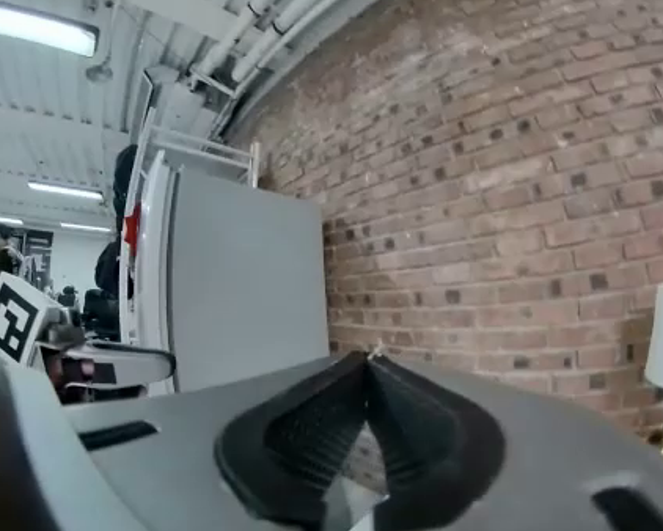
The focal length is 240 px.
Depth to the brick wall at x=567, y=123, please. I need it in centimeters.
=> 34.6
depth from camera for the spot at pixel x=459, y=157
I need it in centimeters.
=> 56.3
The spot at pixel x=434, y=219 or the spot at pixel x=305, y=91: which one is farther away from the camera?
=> spot at pixel x=305, y=91
